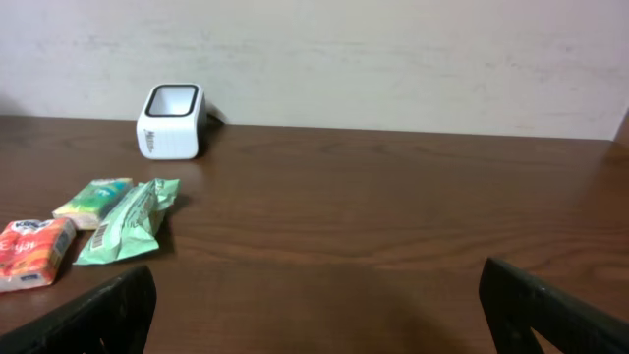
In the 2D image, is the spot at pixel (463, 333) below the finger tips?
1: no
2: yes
2
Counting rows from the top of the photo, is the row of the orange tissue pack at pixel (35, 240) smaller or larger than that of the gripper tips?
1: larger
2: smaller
2
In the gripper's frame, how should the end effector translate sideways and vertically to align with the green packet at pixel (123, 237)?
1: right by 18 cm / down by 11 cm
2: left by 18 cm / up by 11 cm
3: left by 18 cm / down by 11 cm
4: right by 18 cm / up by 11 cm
3
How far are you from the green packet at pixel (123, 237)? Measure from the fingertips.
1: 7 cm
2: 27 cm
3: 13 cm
2
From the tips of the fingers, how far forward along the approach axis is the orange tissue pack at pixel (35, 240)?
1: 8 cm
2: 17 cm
2
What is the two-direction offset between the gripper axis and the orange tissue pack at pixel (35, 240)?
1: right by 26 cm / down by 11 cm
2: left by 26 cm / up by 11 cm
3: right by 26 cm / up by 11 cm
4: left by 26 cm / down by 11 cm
4
